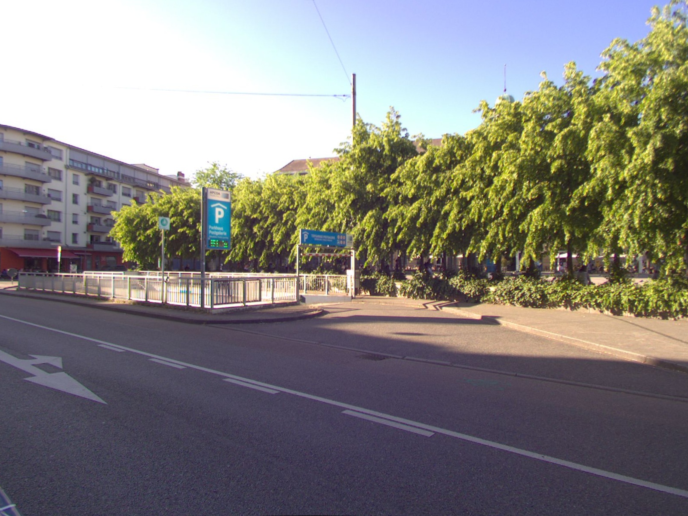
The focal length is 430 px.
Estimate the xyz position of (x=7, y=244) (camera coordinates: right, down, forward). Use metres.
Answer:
(-40.53, -1.58, 48.77)

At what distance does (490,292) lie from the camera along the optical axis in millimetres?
16169

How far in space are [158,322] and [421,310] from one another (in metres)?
8.77

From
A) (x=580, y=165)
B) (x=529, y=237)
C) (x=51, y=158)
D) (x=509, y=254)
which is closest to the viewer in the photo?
(x=580, y=165)

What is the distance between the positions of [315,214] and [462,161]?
8.55m

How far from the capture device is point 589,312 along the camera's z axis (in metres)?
13.4

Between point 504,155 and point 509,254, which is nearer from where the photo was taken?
point 504,155

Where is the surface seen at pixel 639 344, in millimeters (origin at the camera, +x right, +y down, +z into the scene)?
(5525, 1574, 8512)

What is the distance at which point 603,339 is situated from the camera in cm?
902

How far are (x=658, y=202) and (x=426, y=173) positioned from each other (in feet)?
26.9

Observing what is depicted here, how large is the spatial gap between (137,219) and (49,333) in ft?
88.3

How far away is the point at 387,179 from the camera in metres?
19.7

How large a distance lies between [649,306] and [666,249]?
5.04ft

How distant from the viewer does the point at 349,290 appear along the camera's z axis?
2239 cm

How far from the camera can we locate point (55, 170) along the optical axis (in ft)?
184

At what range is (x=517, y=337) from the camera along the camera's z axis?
381 inches

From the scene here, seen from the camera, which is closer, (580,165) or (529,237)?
(580,165)

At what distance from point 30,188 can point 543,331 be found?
6304 cm

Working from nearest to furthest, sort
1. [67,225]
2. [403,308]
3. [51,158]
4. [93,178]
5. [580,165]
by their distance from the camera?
[580,165]
[403,308]
[51,158]
[67,225]
[93,178]

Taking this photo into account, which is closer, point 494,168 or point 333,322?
point 333,322

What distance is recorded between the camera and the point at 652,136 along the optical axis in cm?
1095

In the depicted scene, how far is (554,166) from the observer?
508 inches

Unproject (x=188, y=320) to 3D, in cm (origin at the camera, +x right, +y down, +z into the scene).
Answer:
(-451, 176, 1213)
